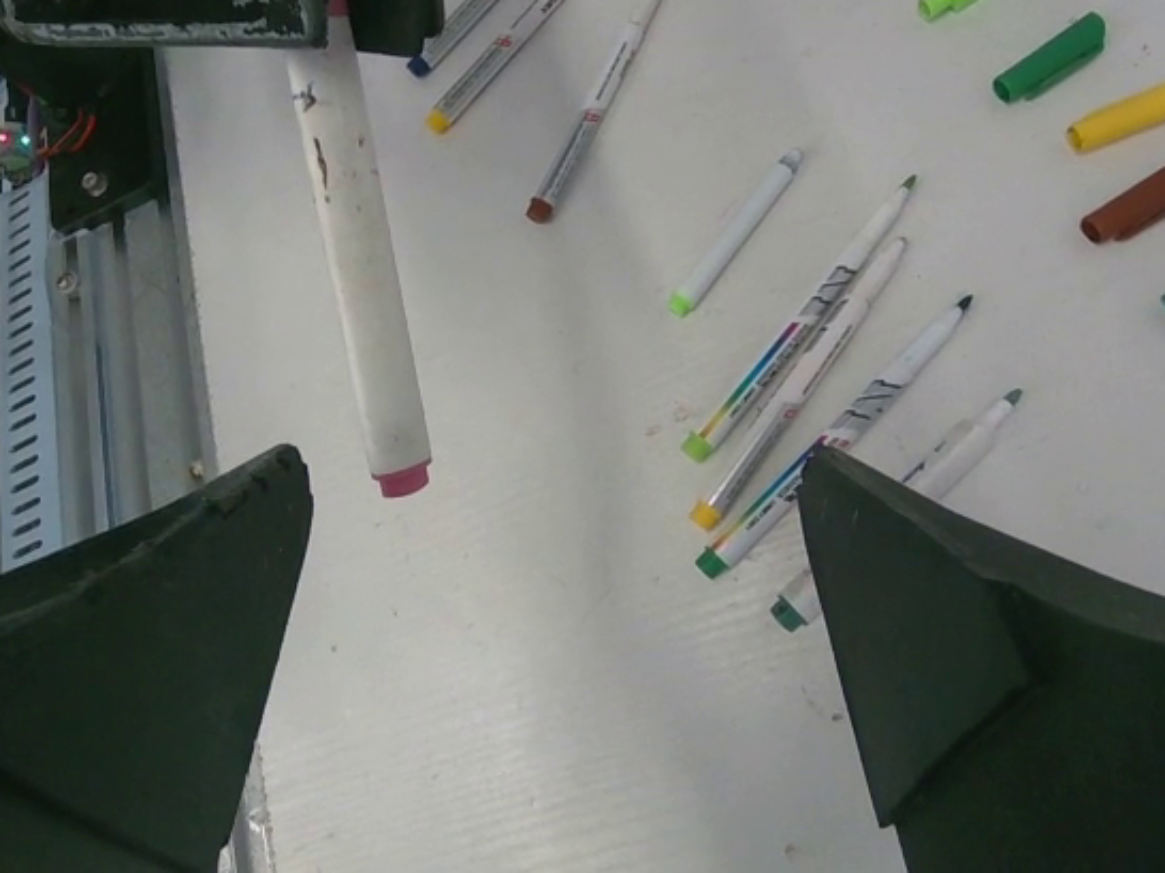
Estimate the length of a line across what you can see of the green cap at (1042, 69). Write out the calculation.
Physical size ~ 4.4 cm
Edge pixels: (1002, 98), (1105, 26)
Size in the image = sqrt((1105 - 1002)**2 + (98 - 26)**2) = 126 px
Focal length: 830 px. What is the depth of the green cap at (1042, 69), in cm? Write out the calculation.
Depth = focal length * physical size / size in the image = 830 * 4.4 / 126 = 29.0 cm
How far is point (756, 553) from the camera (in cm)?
29.0
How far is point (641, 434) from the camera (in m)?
0.32
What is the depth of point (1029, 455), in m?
0.27
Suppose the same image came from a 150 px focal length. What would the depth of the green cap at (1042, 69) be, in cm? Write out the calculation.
Depth = focal length * physical size / size in the image = 150 * 4.4 / 126 = 5.2 cm
